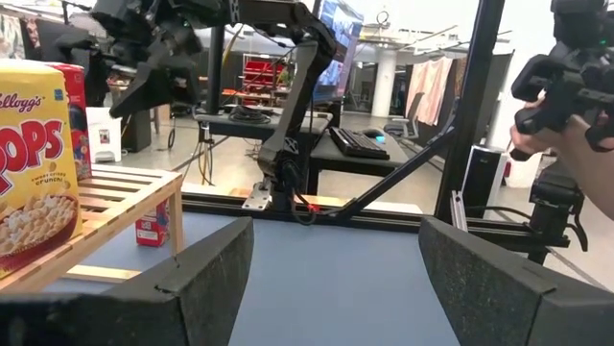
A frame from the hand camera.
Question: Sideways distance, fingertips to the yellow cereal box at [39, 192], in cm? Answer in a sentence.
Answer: Seen from the wrist camera, the yellow cereal box at [39, 192] is offset from the fingertips by 18.7 centimetres to the left.

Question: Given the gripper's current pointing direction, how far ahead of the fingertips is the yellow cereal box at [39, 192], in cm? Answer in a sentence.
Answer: The fingertips would draw level with the yellow cereal box at [39, 192] after a forward move of 8.8 centimetres.

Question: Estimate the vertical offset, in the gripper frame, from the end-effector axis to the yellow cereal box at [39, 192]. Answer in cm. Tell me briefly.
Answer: It's 2.4 centimetres down.

